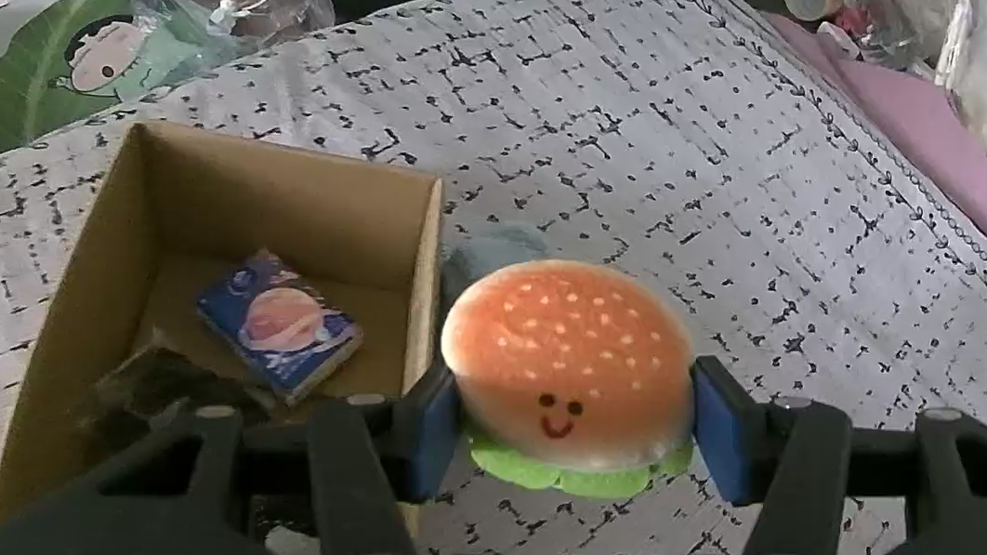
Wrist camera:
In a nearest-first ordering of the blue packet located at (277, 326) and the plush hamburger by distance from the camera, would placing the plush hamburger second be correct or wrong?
Wrong

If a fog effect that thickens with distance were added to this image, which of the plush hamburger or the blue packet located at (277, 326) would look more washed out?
The blue packet

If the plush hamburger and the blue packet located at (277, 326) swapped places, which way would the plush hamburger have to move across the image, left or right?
Left

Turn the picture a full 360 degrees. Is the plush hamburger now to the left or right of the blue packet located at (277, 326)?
Right

